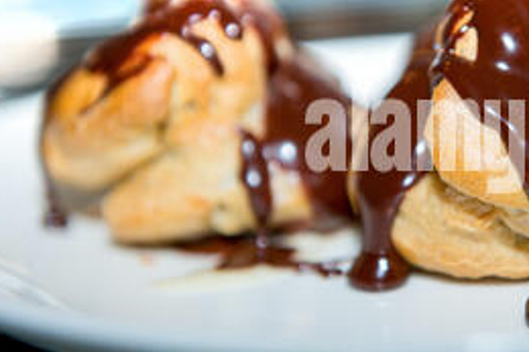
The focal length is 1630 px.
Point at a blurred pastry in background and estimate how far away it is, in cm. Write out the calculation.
Location: (192, 125)
Edges: (41, 133), (346, 104)
Apparent size = √((346 - 41)² + (133 - 104)²) = 306 px
Actual size ≈ 5.9 cm
Distance = focal length · actual size / apparent size = 1630 · 5.9 / 306 = 31.4 cm
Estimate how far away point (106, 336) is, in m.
0.241
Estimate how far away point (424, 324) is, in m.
0.270
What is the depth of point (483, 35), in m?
0.280
